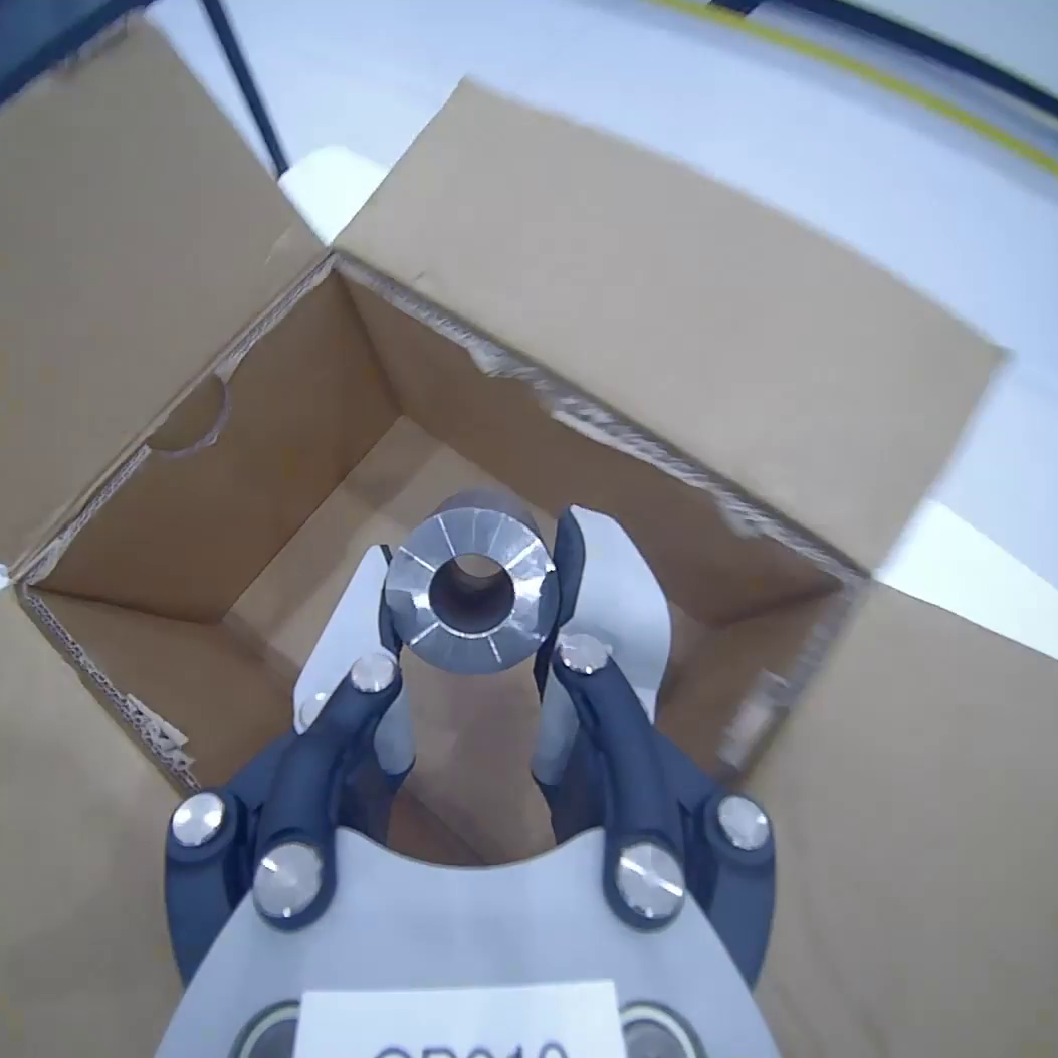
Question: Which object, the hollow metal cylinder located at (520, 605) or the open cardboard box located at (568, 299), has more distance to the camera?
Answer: the open cardboard box

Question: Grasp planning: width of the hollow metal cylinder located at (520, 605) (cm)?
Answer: around 3.6 cm

